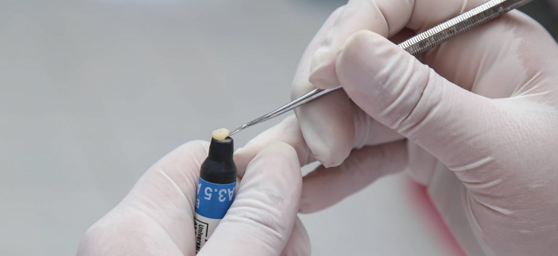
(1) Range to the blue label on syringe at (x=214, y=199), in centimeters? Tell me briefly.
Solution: 20.8 centimetres or so.
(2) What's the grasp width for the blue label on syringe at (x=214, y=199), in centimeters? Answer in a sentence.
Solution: That'd be about 1.3 centimetres.
